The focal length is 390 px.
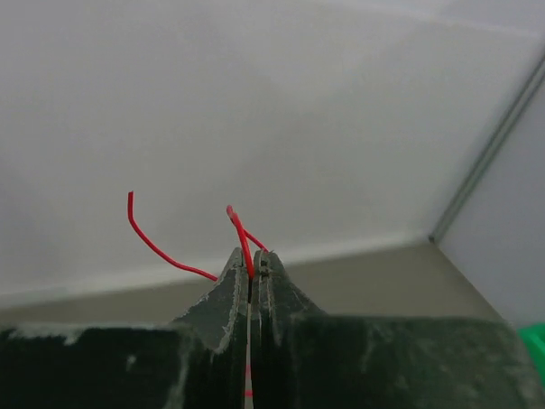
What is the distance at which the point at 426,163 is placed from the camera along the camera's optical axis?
0.969m

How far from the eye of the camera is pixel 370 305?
3.009 feet

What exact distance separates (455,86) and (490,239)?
443 mm

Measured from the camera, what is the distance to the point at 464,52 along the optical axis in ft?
2.579

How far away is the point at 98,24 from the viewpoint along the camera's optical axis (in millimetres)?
518

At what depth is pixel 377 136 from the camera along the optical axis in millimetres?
849

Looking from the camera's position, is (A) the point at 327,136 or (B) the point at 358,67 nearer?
(B) the point at 358,67

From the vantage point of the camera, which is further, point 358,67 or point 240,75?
point 358,67

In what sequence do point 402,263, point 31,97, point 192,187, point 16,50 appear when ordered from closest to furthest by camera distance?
point 16,50, point 31,97, point 192,187, point 402,263

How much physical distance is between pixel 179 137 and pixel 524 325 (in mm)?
938

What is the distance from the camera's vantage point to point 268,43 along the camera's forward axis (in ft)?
2.049

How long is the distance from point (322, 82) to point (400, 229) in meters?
0.573

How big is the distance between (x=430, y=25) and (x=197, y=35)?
1.414ft

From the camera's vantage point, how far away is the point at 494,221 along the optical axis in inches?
40.45

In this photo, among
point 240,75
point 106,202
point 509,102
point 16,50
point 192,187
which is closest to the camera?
point 16,50

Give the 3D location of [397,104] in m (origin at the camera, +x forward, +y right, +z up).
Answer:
(0.809, 0.257, 0.206)

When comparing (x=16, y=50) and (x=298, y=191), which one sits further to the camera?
(x=298, y=191)

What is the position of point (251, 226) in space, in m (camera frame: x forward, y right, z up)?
(0.881, -0.049, -0.049)

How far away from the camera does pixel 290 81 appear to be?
2.244ft

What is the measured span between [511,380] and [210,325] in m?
0.056

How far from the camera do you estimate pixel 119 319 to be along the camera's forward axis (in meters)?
0.756

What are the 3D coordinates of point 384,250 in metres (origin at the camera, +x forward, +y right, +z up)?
(1.087, 0.310, -0.128)

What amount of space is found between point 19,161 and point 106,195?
0.478 feet
